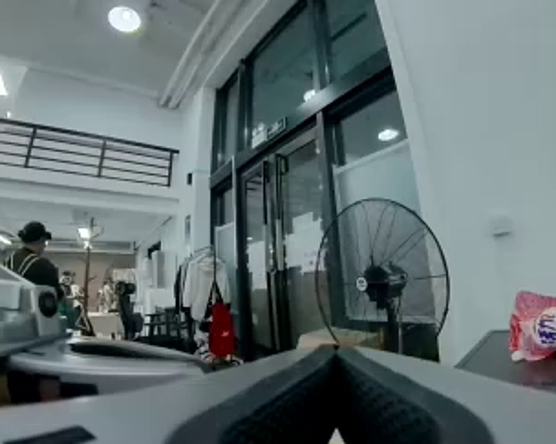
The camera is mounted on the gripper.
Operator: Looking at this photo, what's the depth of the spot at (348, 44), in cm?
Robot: 250 cm
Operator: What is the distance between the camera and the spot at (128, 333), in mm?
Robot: 3009 mm
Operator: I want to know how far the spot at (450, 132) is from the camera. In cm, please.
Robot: 120 cm
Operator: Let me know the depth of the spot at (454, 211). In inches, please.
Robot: 46 in
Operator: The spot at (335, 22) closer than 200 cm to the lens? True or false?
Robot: false
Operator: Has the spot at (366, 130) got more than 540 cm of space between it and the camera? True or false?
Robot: false
